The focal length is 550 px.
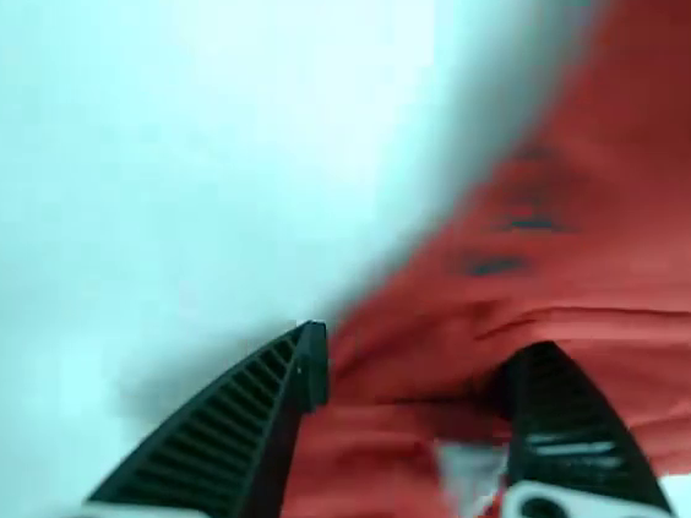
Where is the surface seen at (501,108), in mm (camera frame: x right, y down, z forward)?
(34, -33, 121)

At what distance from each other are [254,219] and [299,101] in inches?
1.13

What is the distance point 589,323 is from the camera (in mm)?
120

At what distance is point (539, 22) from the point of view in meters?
0.117

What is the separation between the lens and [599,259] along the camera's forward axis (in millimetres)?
112

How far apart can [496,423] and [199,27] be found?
0.110 m

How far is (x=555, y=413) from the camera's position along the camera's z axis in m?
0.097

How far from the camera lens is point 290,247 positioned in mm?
129

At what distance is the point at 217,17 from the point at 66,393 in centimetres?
9.7

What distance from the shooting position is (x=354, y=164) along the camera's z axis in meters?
0.125

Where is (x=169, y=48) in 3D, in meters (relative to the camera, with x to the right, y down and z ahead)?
(-0.038, -0.046, 0.122)

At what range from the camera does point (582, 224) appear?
11.2 cm

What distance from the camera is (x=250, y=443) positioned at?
95mm

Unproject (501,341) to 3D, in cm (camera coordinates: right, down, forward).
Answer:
(3.4, 1.8, 12.0)

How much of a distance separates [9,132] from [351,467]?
110 mm

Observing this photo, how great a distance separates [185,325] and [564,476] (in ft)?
0.294

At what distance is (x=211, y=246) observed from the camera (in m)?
0.130

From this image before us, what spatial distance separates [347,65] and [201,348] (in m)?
0.074
